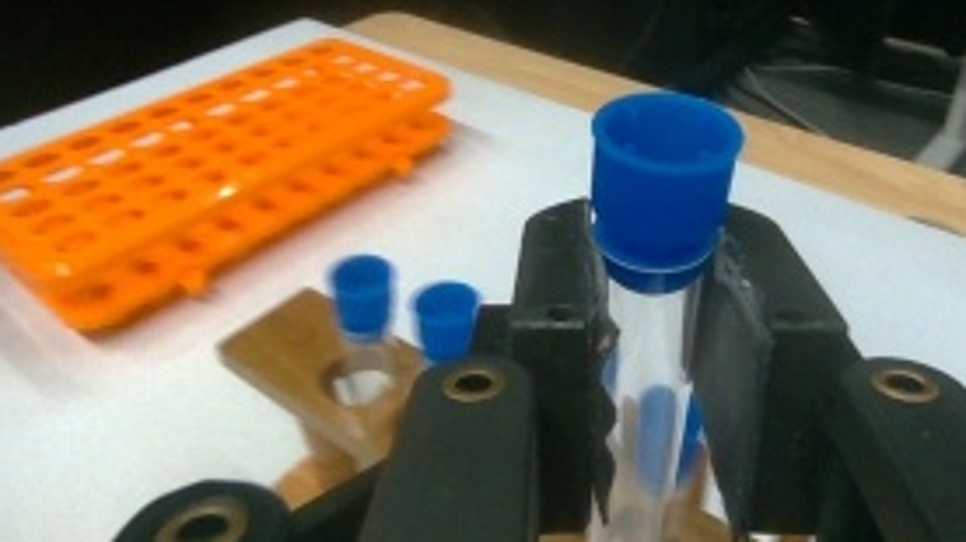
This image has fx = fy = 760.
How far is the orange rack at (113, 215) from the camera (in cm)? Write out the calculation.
Actual span: about 23.6 cm
Edges: (4, 263), (445, 94)
Span in pixels = sqrt((445 - 4)^2 + (263 - 94)^2) = 472 px
Distance from the camera = focal length * actual span / span in pixels = 760 * 23.6 / 472 = 38.0 cm
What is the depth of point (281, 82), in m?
0.473
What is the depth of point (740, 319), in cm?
7.7
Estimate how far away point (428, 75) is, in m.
0.473
